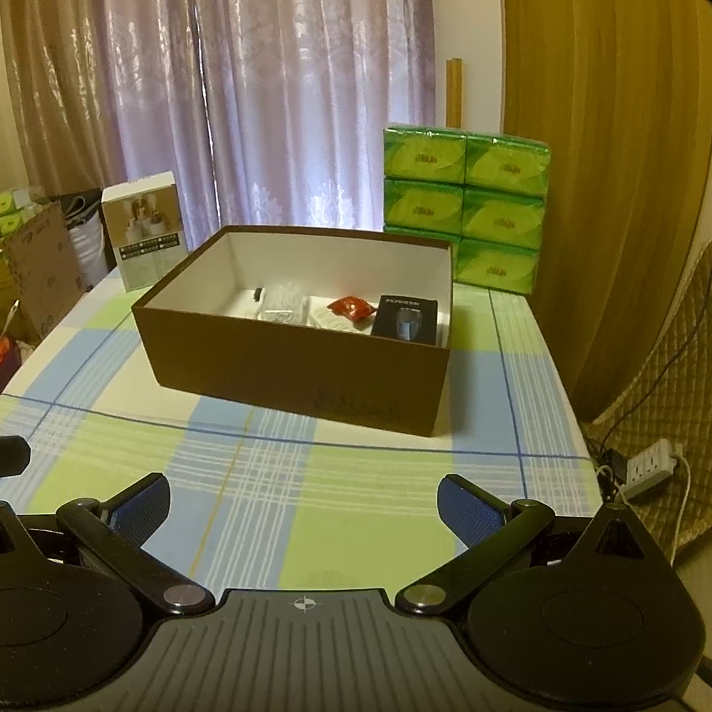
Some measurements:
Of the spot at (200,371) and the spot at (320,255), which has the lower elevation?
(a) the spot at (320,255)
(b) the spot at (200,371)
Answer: (b) the spot at (200,371)
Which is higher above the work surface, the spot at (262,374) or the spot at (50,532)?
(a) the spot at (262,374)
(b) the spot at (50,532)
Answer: (b) the spot at (50,532)
